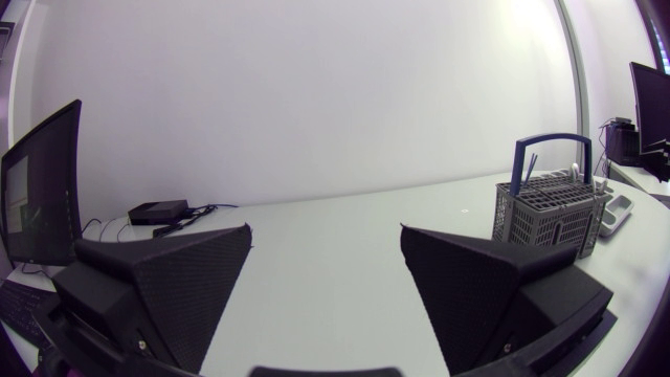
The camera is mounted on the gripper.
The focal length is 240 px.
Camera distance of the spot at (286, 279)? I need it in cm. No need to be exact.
38
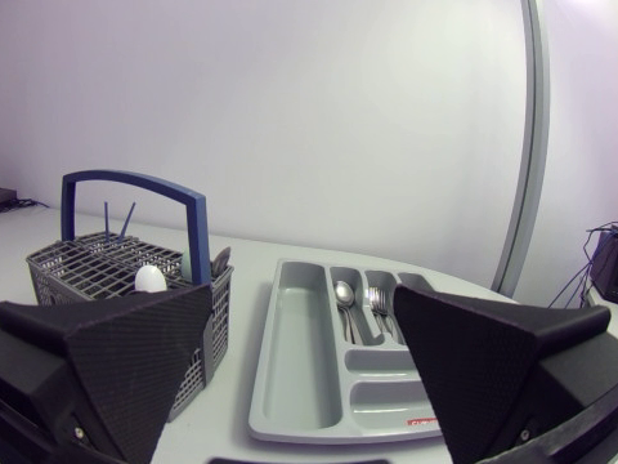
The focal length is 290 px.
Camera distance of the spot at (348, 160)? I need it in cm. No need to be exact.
76
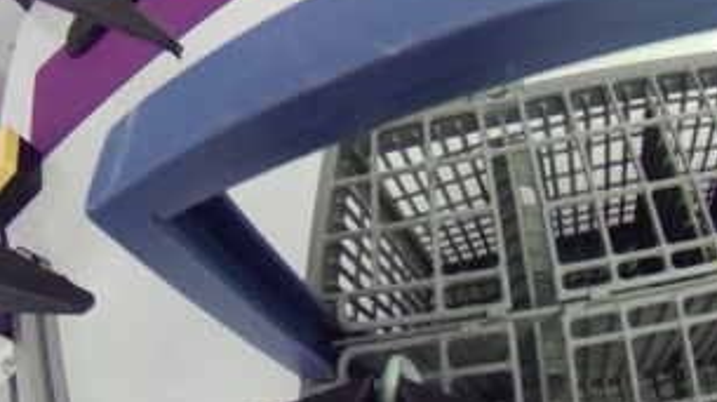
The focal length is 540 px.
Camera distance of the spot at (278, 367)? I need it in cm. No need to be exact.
28
